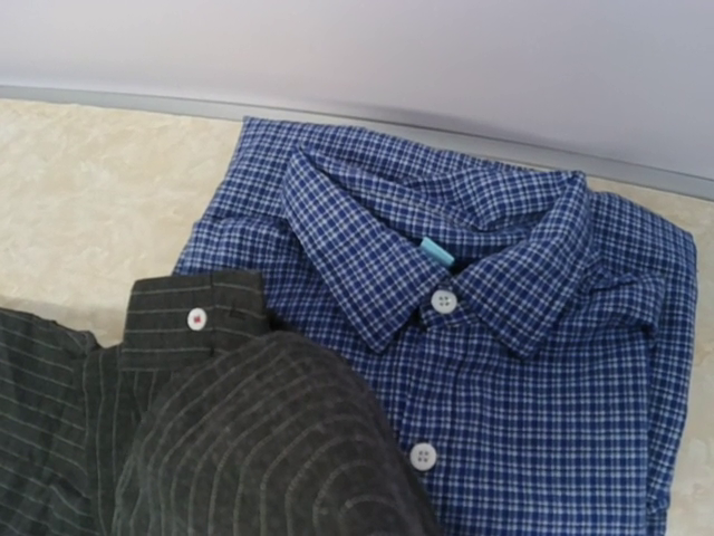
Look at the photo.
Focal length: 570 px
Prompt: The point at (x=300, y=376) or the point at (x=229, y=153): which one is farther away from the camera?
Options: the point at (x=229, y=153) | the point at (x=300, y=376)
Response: the point at (x=229, y=153)

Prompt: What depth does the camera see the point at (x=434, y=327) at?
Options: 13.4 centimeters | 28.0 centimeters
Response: 28.0 centimeters

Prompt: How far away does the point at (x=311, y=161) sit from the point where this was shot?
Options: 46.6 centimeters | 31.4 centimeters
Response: 31.4 centimeters

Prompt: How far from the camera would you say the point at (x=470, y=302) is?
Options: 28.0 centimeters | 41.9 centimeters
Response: 28.0 centimeters

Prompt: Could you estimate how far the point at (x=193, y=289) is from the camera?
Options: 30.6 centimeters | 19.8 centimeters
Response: 30.6 centimeters

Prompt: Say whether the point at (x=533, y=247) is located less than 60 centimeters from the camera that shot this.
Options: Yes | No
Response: Yes

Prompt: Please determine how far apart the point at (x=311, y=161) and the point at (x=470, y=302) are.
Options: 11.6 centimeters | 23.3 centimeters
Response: 11.6 centimeters

